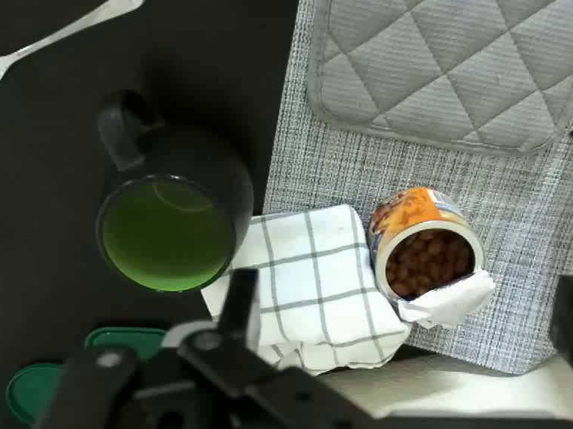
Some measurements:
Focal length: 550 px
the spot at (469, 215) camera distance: 468 mm
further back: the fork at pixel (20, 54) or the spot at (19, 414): The spot at (19, 414)
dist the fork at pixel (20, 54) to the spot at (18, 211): 132 mm
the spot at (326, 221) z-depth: 452 mm
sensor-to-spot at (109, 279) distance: 500 mm
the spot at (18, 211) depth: 465 mm
